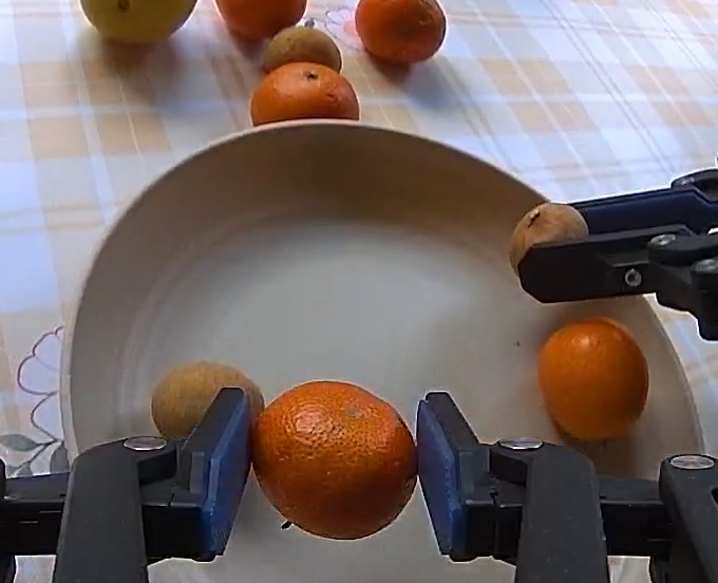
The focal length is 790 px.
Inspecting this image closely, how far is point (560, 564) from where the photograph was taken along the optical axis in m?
0.08

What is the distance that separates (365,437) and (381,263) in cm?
13.0

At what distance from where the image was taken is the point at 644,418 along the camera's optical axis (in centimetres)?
25.5

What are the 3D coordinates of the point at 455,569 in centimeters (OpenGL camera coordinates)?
(2.7, -7.9, -21.3)

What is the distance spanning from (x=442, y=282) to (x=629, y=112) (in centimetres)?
18.7

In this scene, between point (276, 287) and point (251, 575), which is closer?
point (251, 575)

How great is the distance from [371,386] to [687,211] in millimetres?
117

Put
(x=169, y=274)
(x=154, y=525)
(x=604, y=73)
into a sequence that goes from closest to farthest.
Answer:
(x=154, y=525), (x=169, y=274), (x=604, y=73)

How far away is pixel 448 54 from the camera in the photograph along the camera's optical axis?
1.171 ft

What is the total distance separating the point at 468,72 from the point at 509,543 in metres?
0.29

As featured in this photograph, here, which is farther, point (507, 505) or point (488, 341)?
point (488, 341)

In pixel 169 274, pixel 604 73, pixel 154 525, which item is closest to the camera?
pixel 154 525

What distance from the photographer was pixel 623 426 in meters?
0.24

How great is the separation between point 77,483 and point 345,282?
0.554 feet

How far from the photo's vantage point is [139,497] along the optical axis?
91 millimetres

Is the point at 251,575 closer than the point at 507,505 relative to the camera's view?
No

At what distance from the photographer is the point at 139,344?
207mm

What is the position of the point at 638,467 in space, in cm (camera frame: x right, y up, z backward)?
(9.2, -5.9, -24.7)

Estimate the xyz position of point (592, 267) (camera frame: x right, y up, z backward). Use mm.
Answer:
(68, 6, -224)

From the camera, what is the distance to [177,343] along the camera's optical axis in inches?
8.61

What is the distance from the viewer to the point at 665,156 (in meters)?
0.38

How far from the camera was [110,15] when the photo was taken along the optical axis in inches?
10.36

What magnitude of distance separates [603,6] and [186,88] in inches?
11.46
